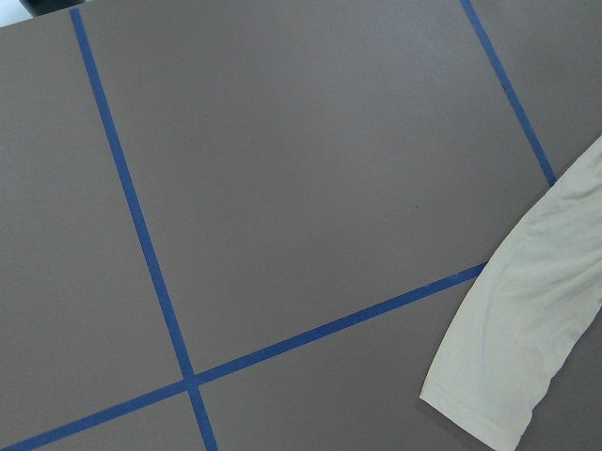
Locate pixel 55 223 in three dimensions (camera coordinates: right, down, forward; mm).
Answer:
(-230, -5, 408)

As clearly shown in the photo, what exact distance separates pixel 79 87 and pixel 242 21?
0.584 ft

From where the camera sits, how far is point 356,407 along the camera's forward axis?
1.291 feet

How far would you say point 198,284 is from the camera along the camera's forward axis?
1.331ft

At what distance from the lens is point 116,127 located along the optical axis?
1.407 ft

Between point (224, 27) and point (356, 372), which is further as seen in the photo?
point (224, 27)

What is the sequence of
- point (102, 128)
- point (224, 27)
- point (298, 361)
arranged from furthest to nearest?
point (224, 27) > point (102, 128) > point (298, 361)

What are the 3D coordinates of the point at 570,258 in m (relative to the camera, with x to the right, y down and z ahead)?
(0.263, 0.030, 0.426)

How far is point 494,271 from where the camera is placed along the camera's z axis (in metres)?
0.418

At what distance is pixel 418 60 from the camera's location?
461 mm

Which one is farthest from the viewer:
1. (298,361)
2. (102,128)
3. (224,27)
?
(224,27)

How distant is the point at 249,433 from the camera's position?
15.14 inches

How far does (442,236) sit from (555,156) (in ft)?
0.493

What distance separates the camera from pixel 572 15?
483mm

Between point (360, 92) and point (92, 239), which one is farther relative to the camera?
point (360, 92)

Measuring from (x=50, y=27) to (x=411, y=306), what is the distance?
1.499 ft

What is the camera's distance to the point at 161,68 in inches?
17.44

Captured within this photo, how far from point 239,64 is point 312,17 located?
0.311 ft

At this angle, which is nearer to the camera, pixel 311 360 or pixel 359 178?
pixel 311 360

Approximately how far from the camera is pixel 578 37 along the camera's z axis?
478 millimetres

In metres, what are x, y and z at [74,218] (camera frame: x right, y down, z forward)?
(-0.213, -0.009, 0.410)

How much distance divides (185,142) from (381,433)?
0.328 m

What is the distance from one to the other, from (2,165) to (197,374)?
10.69 inches
